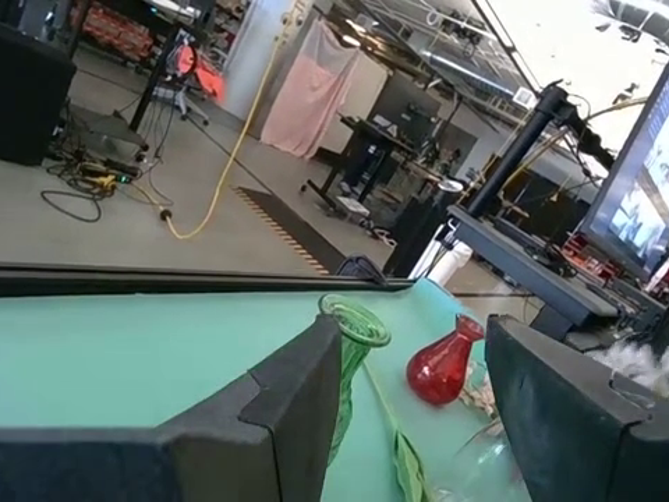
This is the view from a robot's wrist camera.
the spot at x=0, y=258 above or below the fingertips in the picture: above
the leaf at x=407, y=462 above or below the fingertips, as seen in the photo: below
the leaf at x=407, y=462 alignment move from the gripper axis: right by 1.6 centimetres and down by 24.0 centimetres
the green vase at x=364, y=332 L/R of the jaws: left
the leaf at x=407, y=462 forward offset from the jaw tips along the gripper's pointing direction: 20.2 centimetres
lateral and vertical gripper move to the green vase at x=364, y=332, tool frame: left by 1.8 centimetres and down by 8.2 centimetres
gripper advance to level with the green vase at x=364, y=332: 14.6 centimetres
